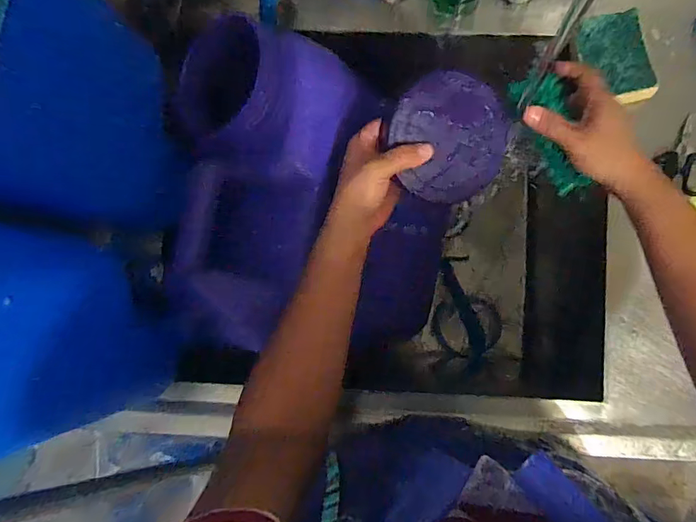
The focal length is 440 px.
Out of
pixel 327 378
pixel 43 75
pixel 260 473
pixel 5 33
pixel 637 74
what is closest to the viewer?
pixel 5 33

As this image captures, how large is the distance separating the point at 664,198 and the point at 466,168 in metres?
0.171

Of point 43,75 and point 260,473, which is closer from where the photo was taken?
point 43,75

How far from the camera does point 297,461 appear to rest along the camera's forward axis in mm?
390

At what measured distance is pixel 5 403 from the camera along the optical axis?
0.373 m

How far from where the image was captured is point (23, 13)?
299 millimetres

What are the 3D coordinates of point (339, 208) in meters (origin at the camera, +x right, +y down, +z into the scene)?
(-0.005, -0.047, 0.399)

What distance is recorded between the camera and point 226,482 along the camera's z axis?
36.4 centimetres

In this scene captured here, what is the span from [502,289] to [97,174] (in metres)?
0.661

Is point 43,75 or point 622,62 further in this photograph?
point 622,62

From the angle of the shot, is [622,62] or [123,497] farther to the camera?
[123,497]

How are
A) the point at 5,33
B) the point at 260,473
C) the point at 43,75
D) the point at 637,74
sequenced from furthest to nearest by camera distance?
the point at 637,74 > the point at 260,473 > the point at 43,75 > the point at 5,33

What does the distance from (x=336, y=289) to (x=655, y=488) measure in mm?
467

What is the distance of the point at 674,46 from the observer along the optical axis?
486mm

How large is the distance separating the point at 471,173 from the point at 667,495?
45.8 cm

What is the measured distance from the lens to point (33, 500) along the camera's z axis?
51.9cm

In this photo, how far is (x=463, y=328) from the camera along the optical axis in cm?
82.6

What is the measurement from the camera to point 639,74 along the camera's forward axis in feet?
1.503

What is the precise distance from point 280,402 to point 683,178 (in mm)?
479

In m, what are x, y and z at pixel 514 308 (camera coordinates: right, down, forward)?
(0.318, 0.090, 0.807)

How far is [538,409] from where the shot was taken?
19.31 inches

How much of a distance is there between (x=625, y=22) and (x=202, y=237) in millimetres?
510

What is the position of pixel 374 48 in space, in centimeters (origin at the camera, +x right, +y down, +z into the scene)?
(3.7, -27.1, 57.1)
